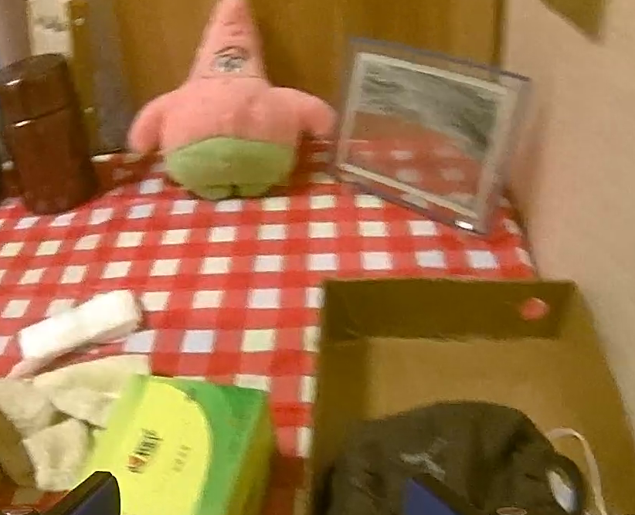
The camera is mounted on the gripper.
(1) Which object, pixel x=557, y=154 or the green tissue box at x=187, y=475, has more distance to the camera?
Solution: Pixel x=557, y=154
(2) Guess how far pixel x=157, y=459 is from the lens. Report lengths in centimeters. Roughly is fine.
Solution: 30 cm
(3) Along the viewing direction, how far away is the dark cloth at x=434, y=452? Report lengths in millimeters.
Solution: 327 mm
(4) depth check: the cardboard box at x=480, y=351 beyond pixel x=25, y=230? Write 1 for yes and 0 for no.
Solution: 0
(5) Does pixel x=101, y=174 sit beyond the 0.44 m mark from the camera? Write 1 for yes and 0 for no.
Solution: 1
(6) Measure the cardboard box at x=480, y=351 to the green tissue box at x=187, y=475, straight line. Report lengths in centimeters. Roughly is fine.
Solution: 28 cm
